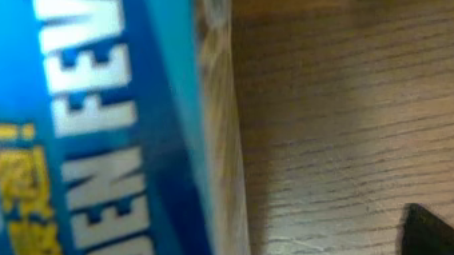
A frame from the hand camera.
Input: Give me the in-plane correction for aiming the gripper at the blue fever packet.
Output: left 0.7in; up 2.3in
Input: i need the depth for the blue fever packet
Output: 1.8in
